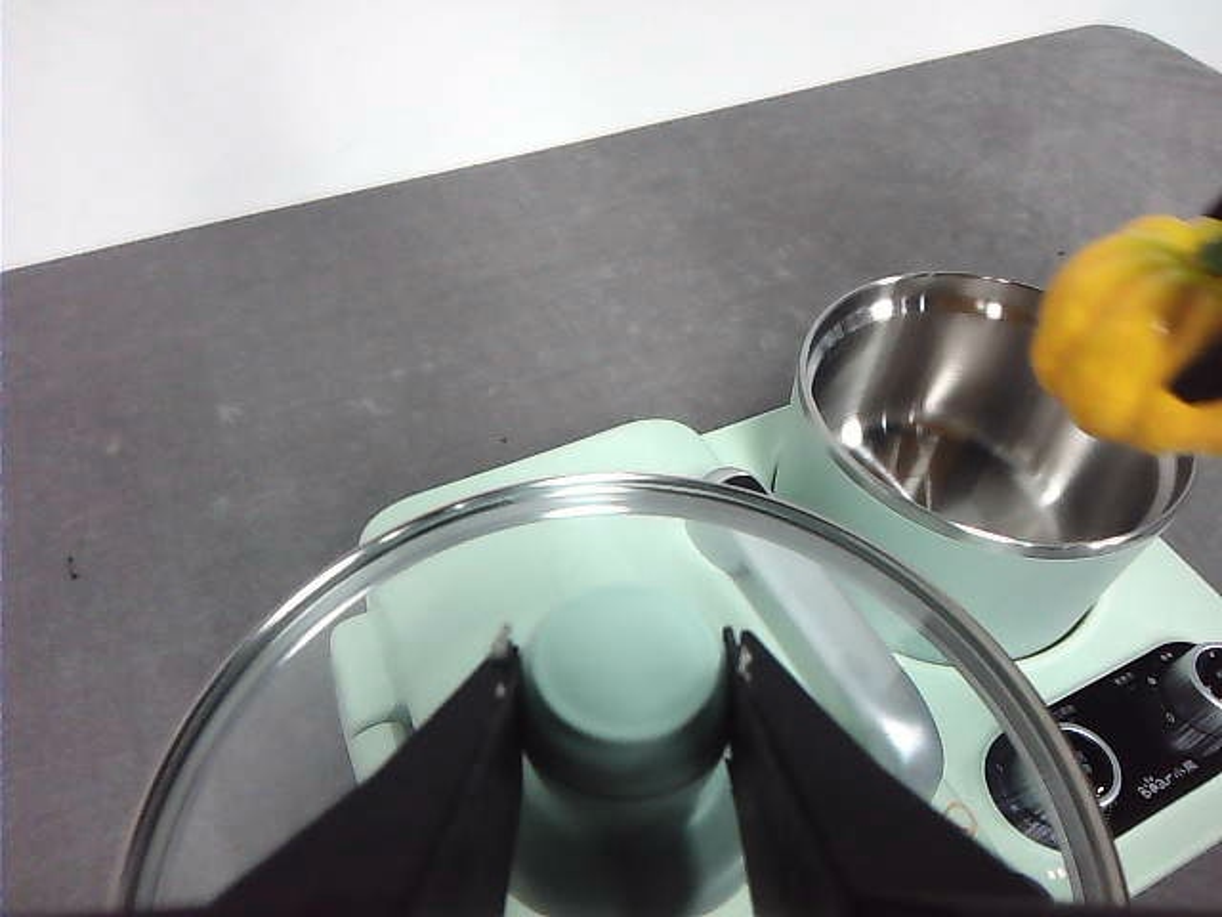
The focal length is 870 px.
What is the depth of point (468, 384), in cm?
54.7
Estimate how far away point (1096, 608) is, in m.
0.395
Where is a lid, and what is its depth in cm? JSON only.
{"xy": [413, 593], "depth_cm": 34.1}
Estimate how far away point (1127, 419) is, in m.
0.288
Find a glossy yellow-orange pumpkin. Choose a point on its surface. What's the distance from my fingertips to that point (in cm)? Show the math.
Where the fingertips would meet: at (632, 667), depth ≈ 12.3 cm
Glossy yellow-orange pumpkin: at (1131, 310), depth ≈ 28.3 cm
Ahead = object depth − fingertip depth = 28.3 − 12.3 = 16.0 cm
Right of the fingertips ≈ 16.3 cm
Down from the fingertips ≈ -7.8 cm
Distance = √(ahead² + right² + down²) = √(16.0² + 16.3² + (-7.8)²) = 24.1 cm
